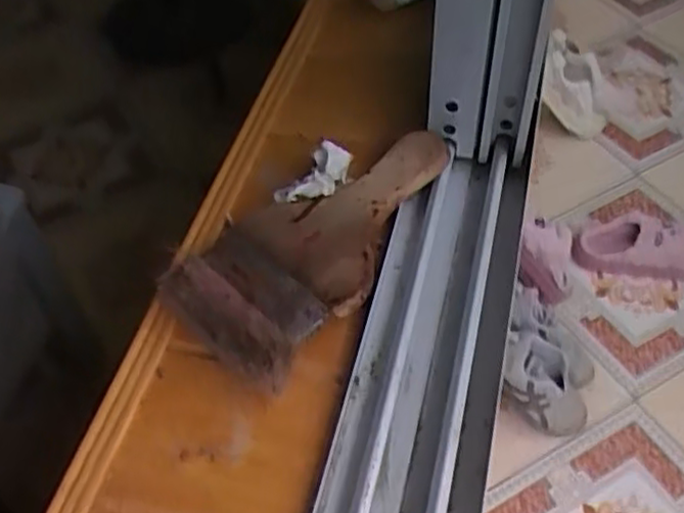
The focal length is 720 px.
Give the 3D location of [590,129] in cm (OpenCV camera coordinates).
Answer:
(56.0, -28.8, 166.4)

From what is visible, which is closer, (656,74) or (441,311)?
(441,311)

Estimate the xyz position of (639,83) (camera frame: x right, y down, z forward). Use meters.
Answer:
(0.715, -0.417, 1.779)

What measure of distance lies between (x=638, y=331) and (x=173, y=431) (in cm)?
129.8

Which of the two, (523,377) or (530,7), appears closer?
(530,7)

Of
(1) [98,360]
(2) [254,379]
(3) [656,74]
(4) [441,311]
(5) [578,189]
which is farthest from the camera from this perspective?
(3) [656,74]

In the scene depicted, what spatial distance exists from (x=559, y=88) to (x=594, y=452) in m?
0.763

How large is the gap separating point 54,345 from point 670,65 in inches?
61.93

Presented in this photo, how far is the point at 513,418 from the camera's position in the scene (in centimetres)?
127.4

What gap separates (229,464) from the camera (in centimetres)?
35.2

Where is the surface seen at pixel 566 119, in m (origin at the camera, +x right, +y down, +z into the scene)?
(0.484, -0.297, 1.586)

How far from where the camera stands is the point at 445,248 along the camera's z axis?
431 millimetres

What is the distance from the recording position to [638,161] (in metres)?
1.704

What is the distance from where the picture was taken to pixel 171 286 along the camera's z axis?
39.8 cm

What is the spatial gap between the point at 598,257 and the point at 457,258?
1.140 metres

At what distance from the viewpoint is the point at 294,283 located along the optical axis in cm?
39.6

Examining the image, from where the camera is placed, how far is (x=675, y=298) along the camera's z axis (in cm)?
148.4

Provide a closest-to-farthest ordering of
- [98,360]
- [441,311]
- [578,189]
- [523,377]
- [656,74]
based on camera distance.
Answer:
1. [441,311]
2. [523,377]
3. [98,360]
4. [578,189]
5. [656,74]

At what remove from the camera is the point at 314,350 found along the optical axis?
0.384 metres

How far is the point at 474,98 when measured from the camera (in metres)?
0.448

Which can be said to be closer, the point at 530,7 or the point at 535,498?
the point at 530,7

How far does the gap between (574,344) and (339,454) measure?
43.95 inches

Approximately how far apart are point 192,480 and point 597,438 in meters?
1.098
